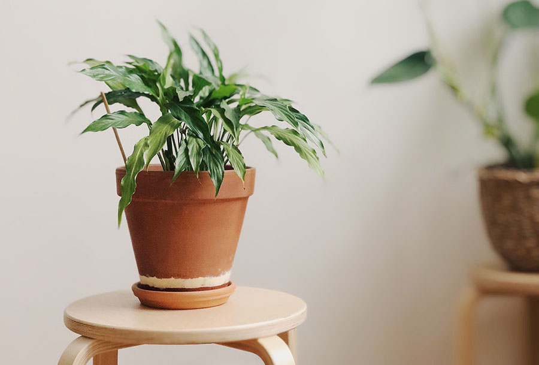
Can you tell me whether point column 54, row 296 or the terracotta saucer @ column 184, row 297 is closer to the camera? The terracotta saucer @ column 184, row 297.
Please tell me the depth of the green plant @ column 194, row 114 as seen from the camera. 4.3 ft.
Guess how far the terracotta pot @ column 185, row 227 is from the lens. 4.4 ft.
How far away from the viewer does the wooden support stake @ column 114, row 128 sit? 4.4 ft.
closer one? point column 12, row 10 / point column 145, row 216 Point column 145, row 216.
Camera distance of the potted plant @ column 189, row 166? 4.4 ft.
